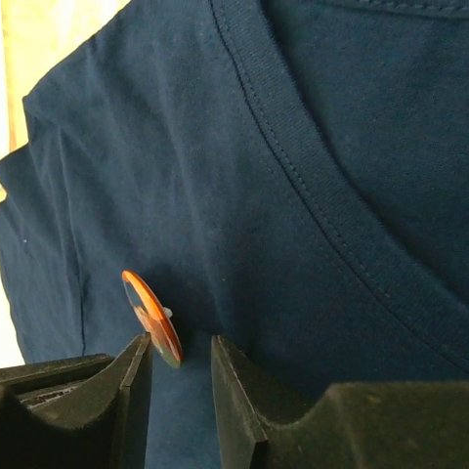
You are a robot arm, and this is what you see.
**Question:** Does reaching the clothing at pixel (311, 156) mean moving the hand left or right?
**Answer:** Right

